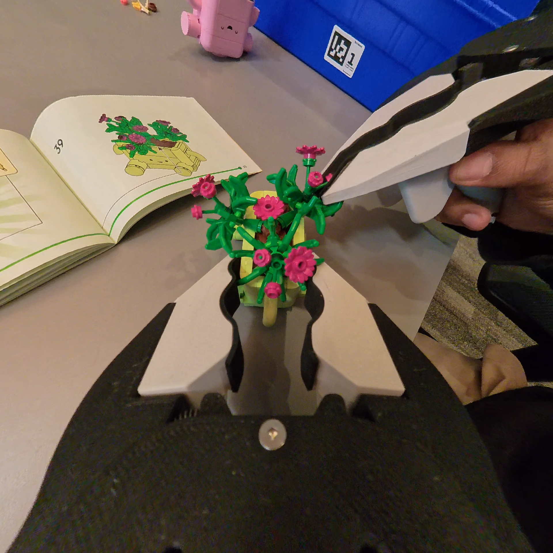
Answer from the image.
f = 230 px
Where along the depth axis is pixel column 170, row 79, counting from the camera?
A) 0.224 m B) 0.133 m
A)
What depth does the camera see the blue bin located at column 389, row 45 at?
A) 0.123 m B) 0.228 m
B)
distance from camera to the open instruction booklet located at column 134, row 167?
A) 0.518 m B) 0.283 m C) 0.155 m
C)
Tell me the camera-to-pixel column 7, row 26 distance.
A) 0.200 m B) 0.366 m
A)
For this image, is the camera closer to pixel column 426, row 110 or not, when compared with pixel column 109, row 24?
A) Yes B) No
A)
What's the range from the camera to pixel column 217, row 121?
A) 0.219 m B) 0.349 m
A)
